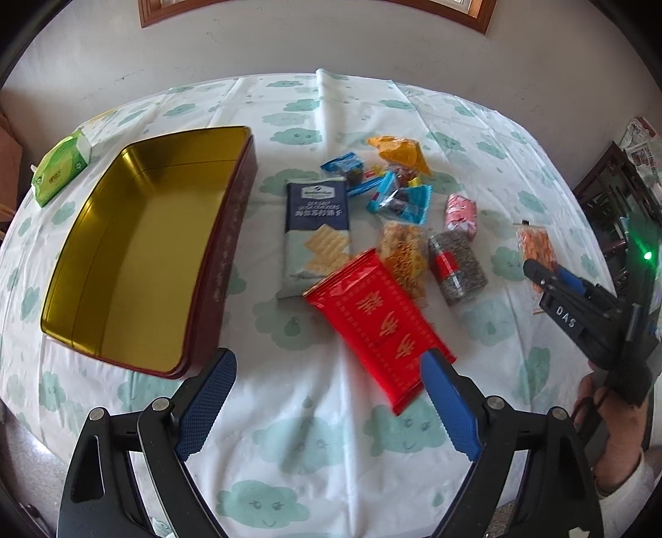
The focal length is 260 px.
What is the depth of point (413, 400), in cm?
16.6
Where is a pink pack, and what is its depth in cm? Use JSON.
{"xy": [460, 211], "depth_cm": 21.8}
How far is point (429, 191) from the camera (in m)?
0.222
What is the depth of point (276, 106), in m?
0.324
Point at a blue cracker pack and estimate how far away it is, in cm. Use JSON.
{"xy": [317, 232], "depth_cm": 20.2}
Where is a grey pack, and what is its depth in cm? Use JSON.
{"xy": [455, 267], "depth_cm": 18.8}
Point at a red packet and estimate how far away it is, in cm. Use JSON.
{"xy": [379, 327], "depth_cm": 16.8}
